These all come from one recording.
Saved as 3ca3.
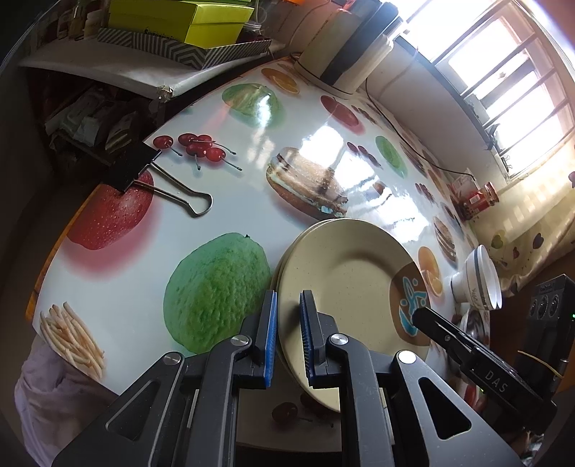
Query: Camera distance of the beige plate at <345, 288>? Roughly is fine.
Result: Roughly 15 centimetres from the viewpoint.
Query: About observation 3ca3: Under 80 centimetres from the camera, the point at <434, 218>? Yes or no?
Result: yes
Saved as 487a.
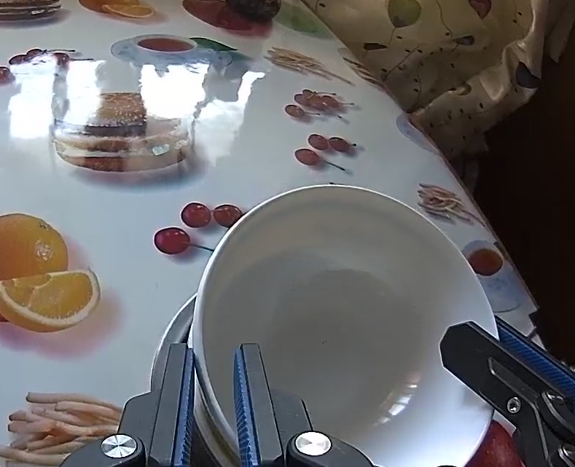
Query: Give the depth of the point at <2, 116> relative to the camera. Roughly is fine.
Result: Roughly 25 centimetres.
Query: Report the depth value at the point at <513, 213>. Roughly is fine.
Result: Approximately 95 centimetres.
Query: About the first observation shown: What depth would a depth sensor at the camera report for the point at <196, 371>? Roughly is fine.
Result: 6 centimetres, roughly.
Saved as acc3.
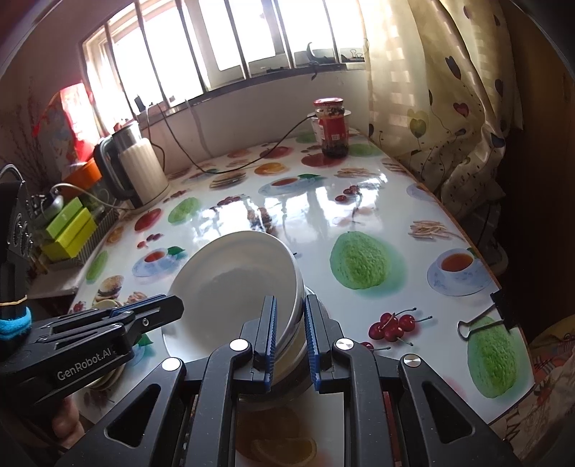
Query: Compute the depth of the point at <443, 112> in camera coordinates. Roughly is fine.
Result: Somewhere near 40 centimetres.
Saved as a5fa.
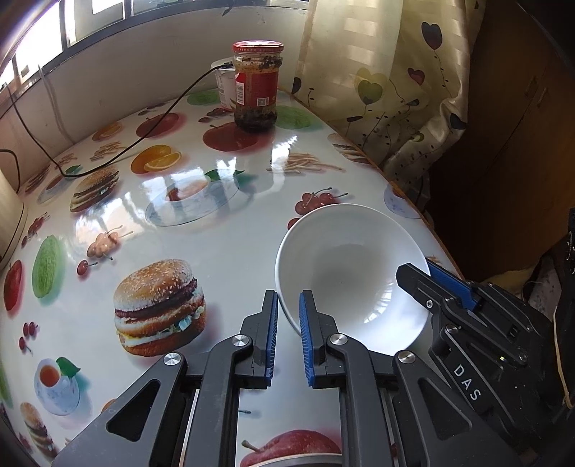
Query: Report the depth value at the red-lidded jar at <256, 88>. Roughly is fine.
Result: The red-lidded jar at <256, 88> sits about 24 centimetres away.
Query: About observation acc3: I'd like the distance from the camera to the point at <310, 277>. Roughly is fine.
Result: Roughly 25 centimetres from the viewpoint.
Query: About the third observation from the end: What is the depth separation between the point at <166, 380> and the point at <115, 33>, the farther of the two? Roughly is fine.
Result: About 26 centimetres further away.
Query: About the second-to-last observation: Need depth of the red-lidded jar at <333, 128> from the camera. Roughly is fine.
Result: Around 43 centimetres.
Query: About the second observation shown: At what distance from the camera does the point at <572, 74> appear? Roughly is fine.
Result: Its depth is about 82 centimetres.
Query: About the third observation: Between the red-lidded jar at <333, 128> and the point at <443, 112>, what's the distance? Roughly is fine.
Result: Just about 33 centimetres.
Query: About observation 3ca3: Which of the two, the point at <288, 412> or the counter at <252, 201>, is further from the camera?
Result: The counter at <252, 201>.
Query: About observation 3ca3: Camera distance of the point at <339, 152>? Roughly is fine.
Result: I'd estimate 27 centimetres.
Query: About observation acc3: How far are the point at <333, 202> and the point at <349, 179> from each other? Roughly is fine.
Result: Roughly 8 centimetres.
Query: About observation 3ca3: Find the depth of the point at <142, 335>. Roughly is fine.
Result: Maybe 10 centimetres.
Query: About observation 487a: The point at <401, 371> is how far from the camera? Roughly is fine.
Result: Maybe 17 centimetres.
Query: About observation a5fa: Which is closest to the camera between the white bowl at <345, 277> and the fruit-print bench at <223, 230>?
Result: The white bowl, by the look of it.
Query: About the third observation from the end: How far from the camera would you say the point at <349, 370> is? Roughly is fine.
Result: 17 centimetres.
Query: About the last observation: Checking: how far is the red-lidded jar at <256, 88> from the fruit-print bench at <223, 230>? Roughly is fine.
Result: Around 19 centimetres.
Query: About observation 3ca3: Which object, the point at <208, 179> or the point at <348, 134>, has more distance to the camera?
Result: The point at <348, 134> is further away.
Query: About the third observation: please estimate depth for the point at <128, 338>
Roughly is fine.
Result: That's 8 centimetres.
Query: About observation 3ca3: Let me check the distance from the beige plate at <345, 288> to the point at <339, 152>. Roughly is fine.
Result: About 19 centimetres apart.
